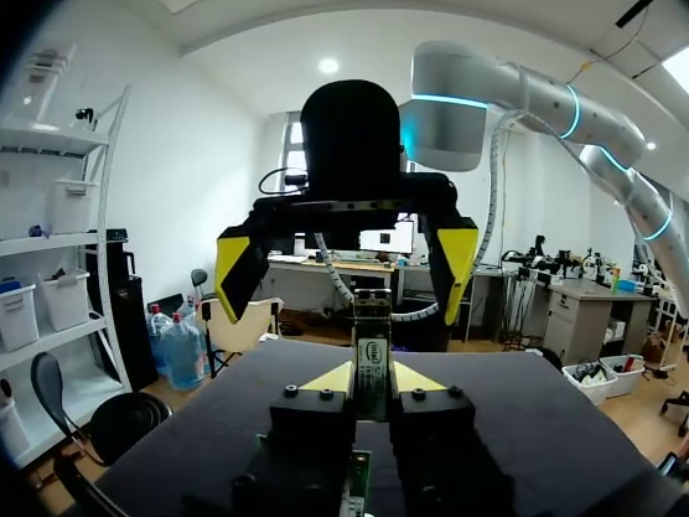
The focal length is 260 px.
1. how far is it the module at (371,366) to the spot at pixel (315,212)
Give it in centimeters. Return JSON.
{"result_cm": 11}
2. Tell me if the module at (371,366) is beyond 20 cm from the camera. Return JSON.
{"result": false}
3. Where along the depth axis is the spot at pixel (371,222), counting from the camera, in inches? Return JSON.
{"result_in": 7}
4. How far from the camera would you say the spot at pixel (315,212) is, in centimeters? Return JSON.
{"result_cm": 18}
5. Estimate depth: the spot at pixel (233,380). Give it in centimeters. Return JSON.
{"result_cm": 40}
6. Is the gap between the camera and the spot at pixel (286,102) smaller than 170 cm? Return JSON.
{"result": false}
